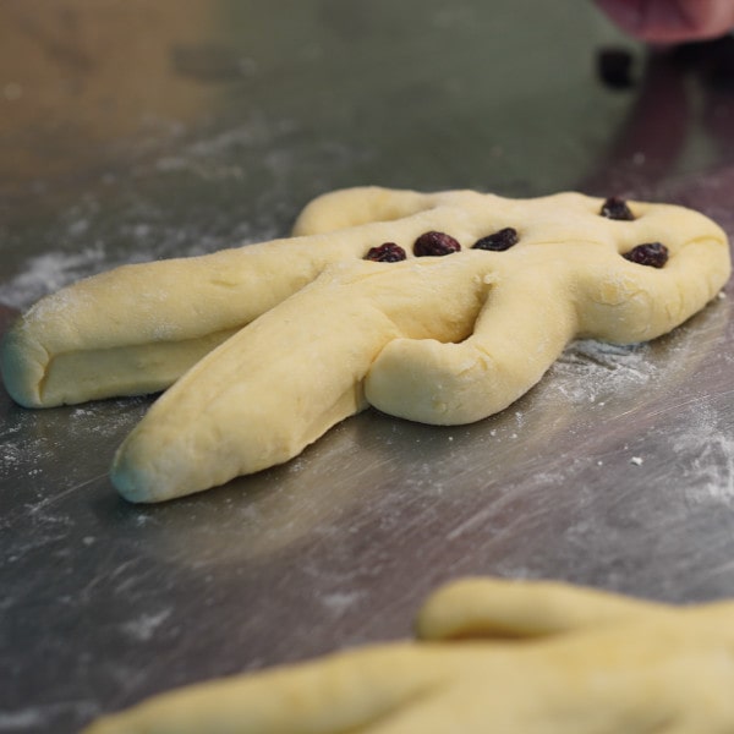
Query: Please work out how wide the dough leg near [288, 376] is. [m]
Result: 0.032
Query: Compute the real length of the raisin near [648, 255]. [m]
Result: 0.012
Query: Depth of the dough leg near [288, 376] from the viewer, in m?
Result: 0.408
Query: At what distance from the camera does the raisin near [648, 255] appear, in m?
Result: 0.457
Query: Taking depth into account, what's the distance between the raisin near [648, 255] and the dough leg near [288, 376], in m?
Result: 0.112
